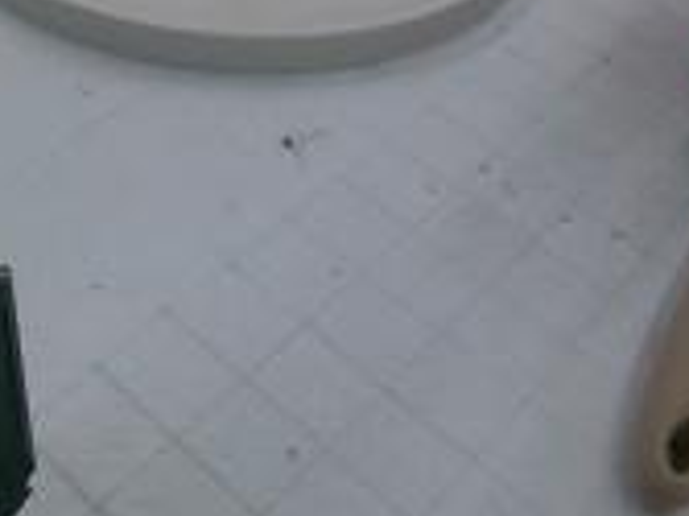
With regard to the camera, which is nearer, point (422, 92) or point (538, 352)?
point (538, 352)

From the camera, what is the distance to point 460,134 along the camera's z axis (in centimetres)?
25.0

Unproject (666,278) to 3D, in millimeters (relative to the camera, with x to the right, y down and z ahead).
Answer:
(81, 5, 224)

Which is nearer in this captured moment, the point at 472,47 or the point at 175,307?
the point at 175,307

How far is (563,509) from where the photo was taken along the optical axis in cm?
18.1

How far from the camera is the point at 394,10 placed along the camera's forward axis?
0.870 ft

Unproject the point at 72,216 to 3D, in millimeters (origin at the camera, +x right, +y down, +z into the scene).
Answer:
(-65, -10, 215)

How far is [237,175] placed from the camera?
230 mm

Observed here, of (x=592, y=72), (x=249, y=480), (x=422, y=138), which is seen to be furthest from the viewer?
(x=592, y=72)

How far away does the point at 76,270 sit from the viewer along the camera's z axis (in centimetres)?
20.5

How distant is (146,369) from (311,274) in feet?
0.147

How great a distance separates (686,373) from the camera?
189 millimetres

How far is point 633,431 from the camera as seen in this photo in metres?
0.194

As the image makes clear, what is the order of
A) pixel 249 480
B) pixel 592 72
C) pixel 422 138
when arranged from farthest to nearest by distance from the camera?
pixel 592 72 > pixel 422 138 > pixel 249 480

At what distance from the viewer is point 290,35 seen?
251 millimetres

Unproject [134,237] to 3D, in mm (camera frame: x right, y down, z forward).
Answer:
(-50, -5, 213)

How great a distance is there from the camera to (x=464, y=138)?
0.818 feet

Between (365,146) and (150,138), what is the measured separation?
57mm

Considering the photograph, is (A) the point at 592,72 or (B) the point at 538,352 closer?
(B) the point at 538,352

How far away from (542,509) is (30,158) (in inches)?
5.81

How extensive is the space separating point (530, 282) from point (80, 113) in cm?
12.5

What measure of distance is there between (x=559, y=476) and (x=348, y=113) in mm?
116

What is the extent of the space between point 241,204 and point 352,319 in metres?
0.043
